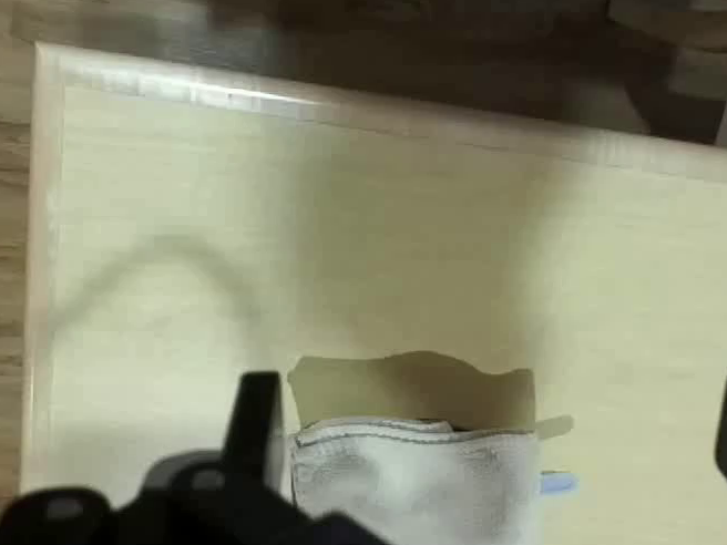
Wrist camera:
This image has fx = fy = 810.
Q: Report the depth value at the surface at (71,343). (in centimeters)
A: 62.9 cm
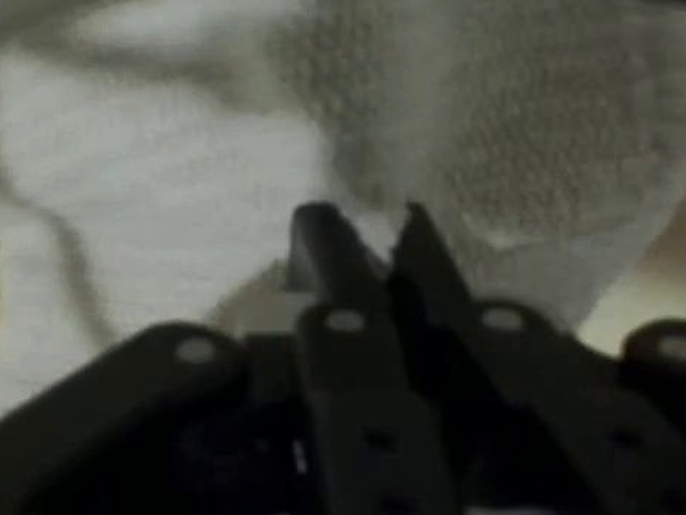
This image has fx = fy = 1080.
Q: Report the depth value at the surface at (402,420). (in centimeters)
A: 10.5 cm
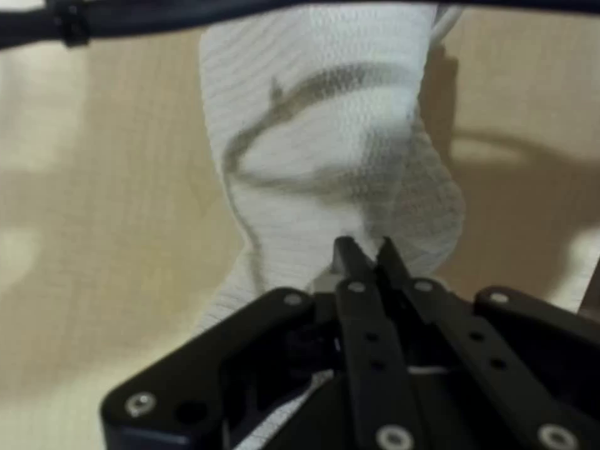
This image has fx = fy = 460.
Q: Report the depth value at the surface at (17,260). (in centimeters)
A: 32.5 cm
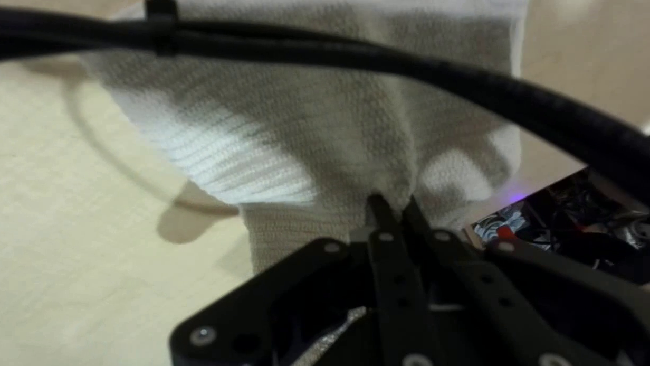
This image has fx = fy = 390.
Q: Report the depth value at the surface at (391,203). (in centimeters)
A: 17.3 cm
